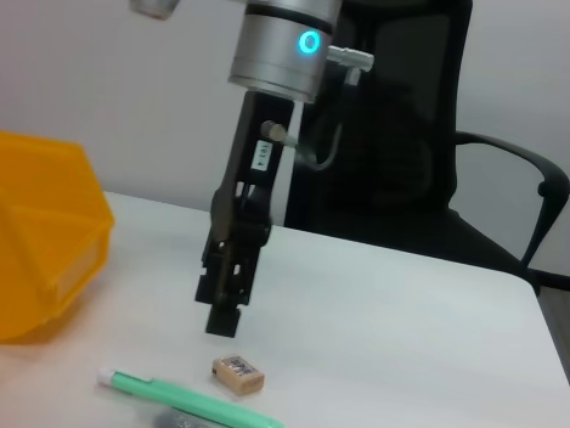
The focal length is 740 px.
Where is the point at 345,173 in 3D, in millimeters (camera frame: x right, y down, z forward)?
(153, -103, 1875)

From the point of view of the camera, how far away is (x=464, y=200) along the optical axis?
2714mm

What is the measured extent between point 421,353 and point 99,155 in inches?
18.57

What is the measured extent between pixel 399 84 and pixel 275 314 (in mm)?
1334

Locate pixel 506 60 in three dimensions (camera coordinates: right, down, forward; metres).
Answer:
(0.735, -0.515, 2.524)

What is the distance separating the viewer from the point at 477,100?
257.6 cm

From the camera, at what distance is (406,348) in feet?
1.996

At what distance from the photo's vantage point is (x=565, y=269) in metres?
2.770

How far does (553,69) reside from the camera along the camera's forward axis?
8.274ft

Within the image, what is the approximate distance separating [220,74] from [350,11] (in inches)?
42.48

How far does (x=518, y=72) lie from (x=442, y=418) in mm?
2212

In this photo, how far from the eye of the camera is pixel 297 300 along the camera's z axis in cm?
65.9

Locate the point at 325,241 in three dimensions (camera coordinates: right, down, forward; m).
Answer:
(0.044, 0.030, 0.815)

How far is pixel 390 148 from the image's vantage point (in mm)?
1881

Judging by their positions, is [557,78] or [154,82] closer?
[154,82]

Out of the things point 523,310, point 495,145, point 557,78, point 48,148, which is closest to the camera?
point 48,148

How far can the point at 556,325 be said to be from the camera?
2.598m

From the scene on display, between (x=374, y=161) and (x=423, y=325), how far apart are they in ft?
4.101

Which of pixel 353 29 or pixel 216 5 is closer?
pixel 216 5

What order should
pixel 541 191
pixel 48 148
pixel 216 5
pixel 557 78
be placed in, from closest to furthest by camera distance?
pixel 48 148 → pixel 216 5 → pixel 541 191 → pixel 557 78

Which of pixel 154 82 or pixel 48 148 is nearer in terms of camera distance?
pixel 48 148

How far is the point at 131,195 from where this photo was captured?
0.896 metres

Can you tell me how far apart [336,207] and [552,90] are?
1087 mm
